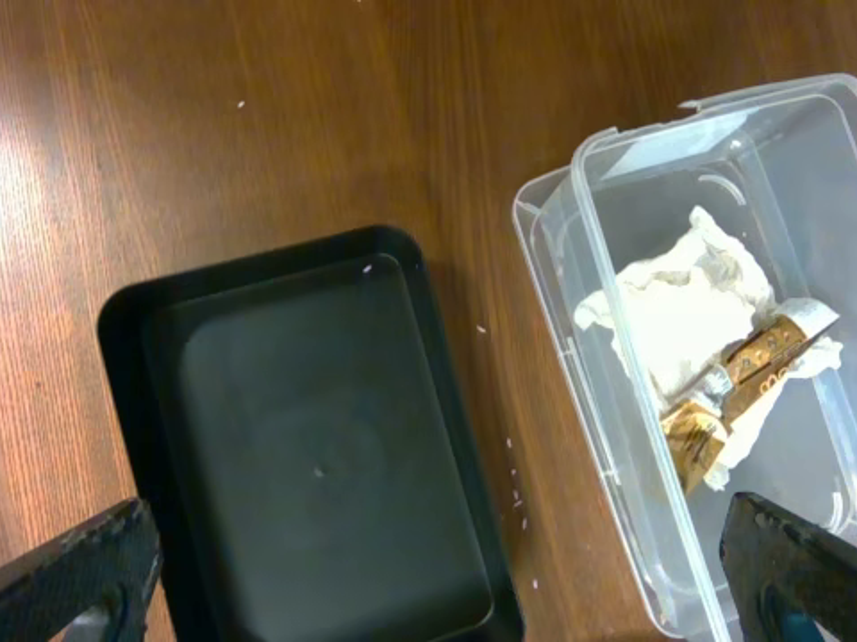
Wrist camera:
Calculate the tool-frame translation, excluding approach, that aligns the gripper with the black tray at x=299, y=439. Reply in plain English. Go 9.3 cm to the left and 15.4 cm down.
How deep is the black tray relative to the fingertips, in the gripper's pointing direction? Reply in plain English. 22.4 cm along the approach axis.
